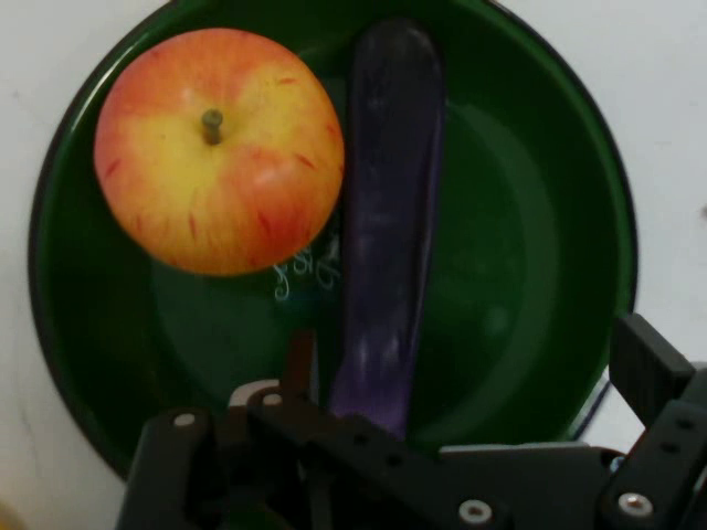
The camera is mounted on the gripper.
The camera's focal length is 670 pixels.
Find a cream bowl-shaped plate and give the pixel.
Can't see any cream bowl-shaped plate.

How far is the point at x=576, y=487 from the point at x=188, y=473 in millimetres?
63 millimetres.

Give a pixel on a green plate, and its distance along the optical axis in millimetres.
x=540, y=221, 267 millimetres

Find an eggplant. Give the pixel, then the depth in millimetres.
x=392, y=221, 240 millimetres

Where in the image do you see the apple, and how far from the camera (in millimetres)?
x=219, y=149, 206 millimetres

